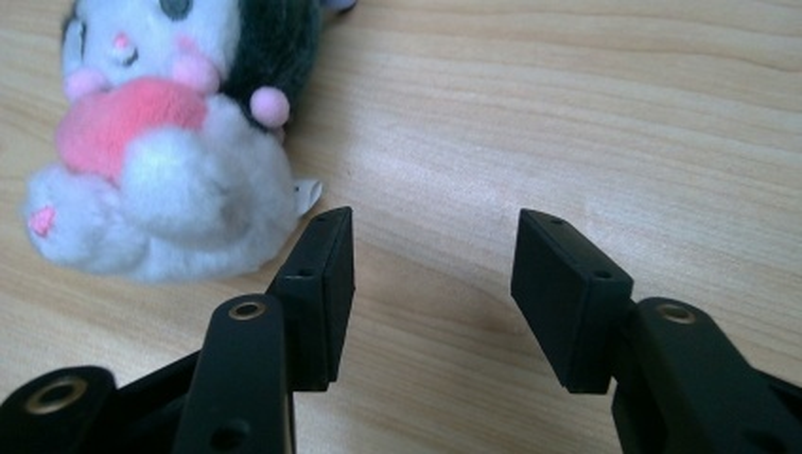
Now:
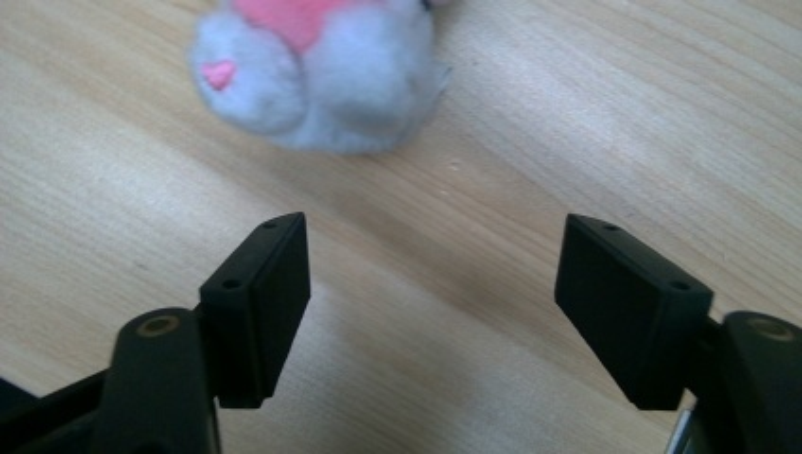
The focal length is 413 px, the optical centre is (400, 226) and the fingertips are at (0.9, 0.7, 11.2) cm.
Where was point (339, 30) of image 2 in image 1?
[137, 154]
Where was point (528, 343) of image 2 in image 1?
out of view
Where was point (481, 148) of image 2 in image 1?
[370, 248]
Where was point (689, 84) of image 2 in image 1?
[555, 144]
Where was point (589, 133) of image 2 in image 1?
[474, 209]
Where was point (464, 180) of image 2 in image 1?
[360, 284]
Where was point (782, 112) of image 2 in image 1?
[653, 148]
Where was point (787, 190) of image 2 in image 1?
[693, 216]
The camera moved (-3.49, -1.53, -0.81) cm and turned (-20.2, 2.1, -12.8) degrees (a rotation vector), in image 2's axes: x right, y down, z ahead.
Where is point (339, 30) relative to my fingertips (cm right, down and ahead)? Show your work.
In image 1: (137, 154)
Lens distortion: small
Without the rotation = (137, 154) rotated by (20.2, -2.1, 12.8) degrees = (113, -92)
Parallax in x = 113 − 339 = -226 px
Pixels from centre = 113 − 400 = -287 px
Depth = (focal length × move right − pixels from centre × move ahead) ÷ parallax = (413 × (-3.49) − (-287) × (-0.81)) ÷ (-226) = (-1441.37 − 232.47) ÷ (-226) = -1673.84 ÷ (-226) = 7.4 cm
Right of the camera = (x − centre x) × depth ÷ focal length = (339 − 400) × 7.4 ÷ 413 = -1.1 cm
Down from the camera = (y − centre y) × depth ÷ focal length = (30 − 226) × 7.4 ÷ 413 = -3.5 cm
From the fingertips = (right, down, depth) − fingertips = (-1.1, -3.5, 7.4) − (0.9, 0.7, 11.2) = (-2.0, -4.2, -3.8) cm
Is that point where the fingertips would close? no
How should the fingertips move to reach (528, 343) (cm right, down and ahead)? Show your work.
In image 1: out of view, so can't triangulate
Depth ≈ 13.1 cm
Right of the camera = (x − centre x) × depth ÷ focal length = (528 − 400) × 13.1 ÷ 413 = 4.1 cm
Down from the camera = (y − centre y) × depth ÷ focal length = (343 − 226) × 13.1 ÷ 413 = 3.7 cm
From the fingertips = (right, down, depth) − fingertips = (4.1, 3.7, 13.1) − (0.9, 0.7, 11.2) = (3.2, 3.0, 1.9) cm
Is that point where the fingertips would close? no
